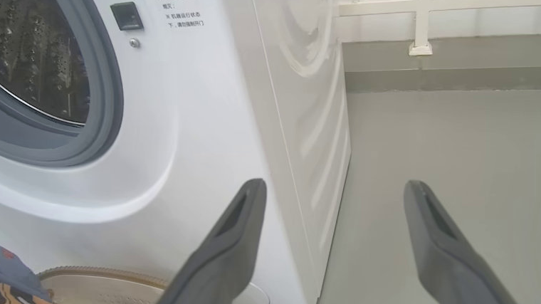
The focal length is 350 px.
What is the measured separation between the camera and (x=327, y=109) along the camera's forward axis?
574 mm

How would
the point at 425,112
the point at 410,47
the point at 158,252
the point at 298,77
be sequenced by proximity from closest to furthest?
the point at 298,77 < the point at 158,252 < the point at 425,112 < the point at 410,47

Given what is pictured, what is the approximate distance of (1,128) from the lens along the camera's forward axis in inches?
19.46

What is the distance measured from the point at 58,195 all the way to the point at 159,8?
346 millimetres

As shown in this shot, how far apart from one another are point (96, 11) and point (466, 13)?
3.987 ft

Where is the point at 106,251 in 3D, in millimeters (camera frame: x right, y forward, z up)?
(-230, 529, -142)

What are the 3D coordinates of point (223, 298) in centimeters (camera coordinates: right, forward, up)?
(-1.0, 7.9, -3.2)

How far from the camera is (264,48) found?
0.321 m

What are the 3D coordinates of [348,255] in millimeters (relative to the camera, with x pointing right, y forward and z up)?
(138, 613, -187)

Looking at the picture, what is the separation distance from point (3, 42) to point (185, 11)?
47.6 cm

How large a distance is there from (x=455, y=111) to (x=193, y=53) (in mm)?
840

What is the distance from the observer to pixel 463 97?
95.7 cm

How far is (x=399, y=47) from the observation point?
1.169 m

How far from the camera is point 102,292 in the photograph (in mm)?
555

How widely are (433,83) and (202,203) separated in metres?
0.878

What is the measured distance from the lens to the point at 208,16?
10.60 inches

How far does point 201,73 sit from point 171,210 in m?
0.190

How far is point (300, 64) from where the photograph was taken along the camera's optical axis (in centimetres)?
42.4

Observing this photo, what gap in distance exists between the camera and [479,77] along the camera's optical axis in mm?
956

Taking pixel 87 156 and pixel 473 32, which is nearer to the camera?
pixel 87 156

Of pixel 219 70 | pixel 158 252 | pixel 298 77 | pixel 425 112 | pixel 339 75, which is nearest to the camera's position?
pixel 219 70

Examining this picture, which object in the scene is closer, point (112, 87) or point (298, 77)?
point (112, 87)

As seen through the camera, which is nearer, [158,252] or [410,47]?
[158,252]
